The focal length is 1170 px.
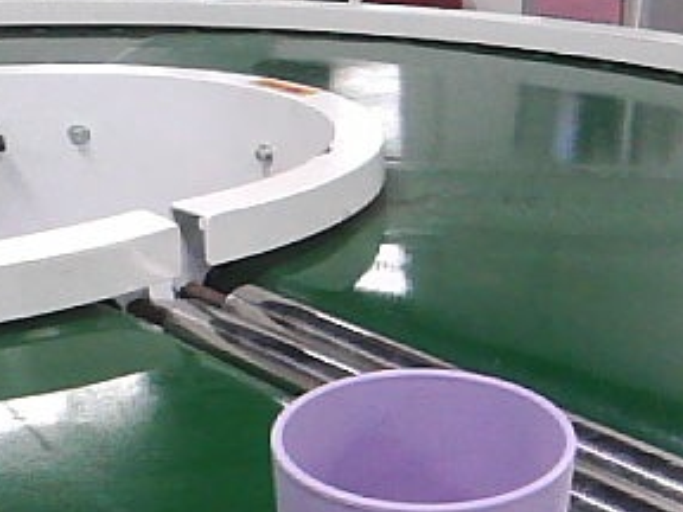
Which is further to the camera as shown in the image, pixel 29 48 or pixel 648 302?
pixel 29 48

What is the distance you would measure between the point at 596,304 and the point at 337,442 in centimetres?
36.0

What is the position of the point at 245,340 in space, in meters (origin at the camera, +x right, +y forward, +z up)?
(-0.050, 0.616, -0.044)

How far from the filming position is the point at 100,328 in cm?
62.9

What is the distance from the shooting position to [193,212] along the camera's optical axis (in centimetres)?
68.8

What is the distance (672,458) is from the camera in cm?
48.4

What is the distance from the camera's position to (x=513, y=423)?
316 mm

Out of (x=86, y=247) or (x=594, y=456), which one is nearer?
(x=594, y=456)

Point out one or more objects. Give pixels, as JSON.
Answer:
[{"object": "purple cup", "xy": [418, 489]}]

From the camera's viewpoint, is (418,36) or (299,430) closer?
(299,430)

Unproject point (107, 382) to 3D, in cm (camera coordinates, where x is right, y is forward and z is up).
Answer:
(-11.1, 56.6, -6.1)

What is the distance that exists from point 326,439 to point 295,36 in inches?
51.74

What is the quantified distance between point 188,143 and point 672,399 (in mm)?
669

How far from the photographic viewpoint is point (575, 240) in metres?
0.76

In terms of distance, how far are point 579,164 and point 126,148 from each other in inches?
17.17

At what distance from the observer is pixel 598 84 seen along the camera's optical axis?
1.26m

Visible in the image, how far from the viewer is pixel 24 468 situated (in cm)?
48.7

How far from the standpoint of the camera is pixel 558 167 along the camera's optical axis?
3.069 feet
